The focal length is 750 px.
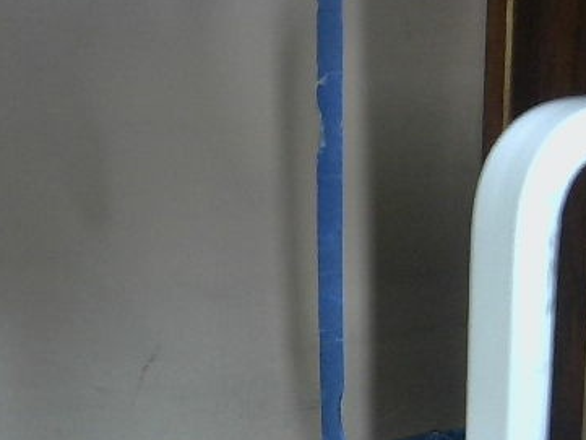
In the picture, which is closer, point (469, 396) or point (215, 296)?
point (469, 396)

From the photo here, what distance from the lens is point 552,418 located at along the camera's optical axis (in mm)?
196

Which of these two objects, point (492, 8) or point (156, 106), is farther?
point (492, 8)

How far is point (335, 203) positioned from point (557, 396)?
0.354 feet

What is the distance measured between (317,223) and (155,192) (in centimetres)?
6.0

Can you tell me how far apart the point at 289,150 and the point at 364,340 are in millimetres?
79

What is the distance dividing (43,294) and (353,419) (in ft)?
0.418

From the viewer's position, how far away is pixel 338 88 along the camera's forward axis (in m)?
0.267

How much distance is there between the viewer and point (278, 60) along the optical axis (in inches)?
10.13

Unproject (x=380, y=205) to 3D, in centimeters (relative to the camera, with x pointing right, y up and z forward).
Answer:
(3.2, 0.5, 28.1)

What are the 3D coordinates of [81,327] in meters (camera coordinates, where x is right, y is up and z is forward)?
(-0.070, -0.035, 0.245)

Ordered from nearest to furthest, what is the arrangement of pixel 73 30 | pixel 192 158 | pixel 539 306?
pixel 539 306 < pixel 73 30 < pixel 192 158

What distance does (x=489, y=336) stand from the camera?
0.408 ft

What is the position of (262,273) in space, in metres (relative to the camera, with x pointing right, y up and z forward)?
(-0.011, -0.019, 0.267)

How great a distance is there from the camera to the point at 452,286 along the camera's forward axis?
298 mm

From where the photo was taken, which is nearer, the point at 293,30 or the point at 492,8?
the point at 293,30

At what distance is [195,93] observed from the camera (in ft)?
0.813

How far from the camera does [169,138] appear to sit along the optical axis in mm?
247

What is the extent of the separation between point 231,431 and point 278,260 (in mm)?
65

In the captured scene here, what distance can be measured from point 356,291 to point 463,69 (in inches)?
3.62

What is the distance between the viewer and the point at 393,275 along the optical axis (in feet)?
0.943

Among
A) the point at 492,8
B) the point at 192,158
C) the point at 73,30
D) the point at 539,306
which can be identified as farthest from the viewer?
the point at 492,8

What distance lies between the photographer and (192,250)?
0.838 ft
